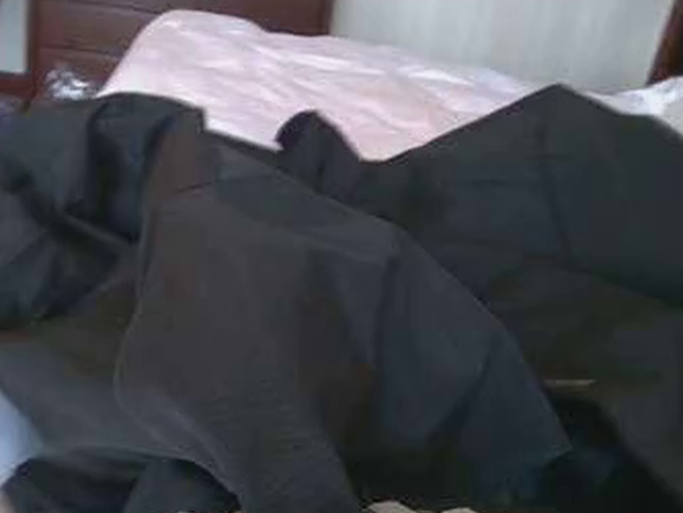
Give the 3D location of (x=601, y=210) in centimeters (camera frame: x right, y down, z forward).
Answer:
(15.0, -2.6, 48.7)

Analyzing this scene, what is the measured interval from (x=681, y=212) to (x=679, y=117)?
56.59 inches

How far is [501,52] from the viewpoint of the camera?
12.697ft

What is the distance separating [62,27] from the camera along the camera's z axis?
309.3 cm

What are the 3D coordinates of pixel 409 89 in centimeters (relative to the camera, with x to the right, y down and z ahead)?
(10.4, -26.1, 130.6)

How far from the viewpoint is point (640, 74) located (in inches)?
157.01

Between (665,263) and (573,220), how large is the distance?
55 mm

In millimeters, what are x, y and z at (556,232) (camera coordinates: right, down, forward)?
(123, -13, 482)

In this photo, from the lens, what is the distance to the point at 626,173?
499 mm

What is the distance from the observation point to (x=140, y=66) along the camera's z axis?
3.589ft

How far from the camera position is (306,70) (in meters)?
1.347

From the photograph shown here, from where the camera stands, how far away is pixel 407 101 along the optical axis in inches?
46.56

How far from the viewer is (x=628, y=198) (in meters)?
0.490

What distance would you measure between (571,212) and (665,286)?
6.6 cm

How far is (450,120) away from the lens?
1103mm
